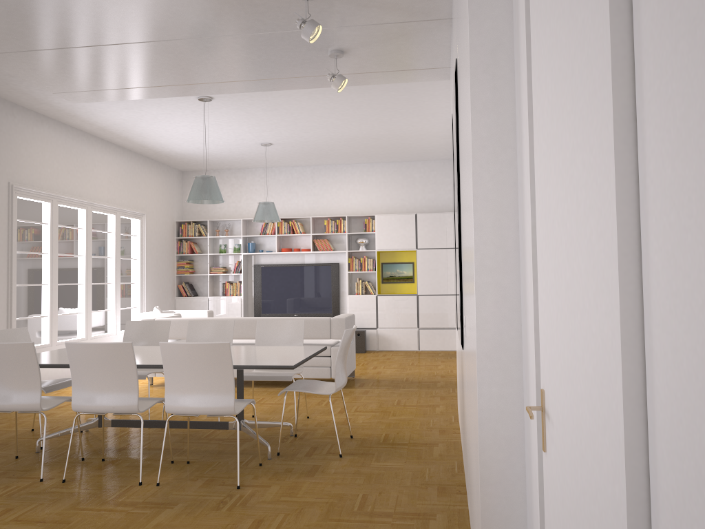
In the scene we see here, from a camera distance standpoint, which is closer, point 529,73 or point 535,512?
point 529,73

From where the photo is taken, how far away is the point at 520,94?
6.94ft

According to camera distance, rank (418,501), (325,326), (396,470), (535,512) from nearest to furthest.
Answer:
(535,512) < (418,501) < (396,470) < (325,326)

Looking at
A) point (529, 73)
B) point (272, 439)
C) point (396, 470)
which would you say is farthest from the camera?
point (272, 439)

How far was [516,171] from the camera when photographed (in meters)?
2.23

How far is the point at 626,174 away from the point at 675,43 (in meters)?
0.20

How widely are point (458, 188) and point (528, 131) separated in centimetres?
215

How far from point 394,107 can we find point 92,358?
513 centimetres

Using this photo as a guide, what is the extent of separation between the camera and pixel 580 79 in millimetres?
1105

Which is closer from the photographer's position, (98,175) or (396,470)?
(396,470)

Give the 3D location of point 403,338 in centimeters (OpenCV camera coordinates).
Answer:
(92, 156, 1099)

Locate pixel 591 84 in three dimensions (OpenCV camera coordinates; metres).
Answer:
(0.40, -0.28, 1.03)

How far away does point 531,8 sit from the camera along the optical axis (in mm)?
1659

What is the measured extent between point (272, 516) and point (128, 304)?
742cm

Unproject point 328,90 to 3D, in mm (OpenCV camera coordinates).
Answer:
(-276, -1870, 7088)

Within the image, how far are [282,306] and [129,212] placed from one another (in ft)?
10.7

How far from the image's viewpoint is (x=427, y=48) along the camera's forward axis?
5.36 meters

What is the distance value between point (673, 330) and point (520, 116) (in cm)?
149

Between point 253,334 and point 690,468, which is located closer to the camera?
point 690,468

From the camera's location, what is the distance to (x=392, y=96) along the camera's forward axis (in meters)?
7.34

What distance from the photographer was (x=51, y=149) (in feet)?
26.5

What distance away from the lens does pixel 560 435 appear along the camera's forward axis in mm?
1383

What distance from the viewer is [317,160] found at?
11.2m
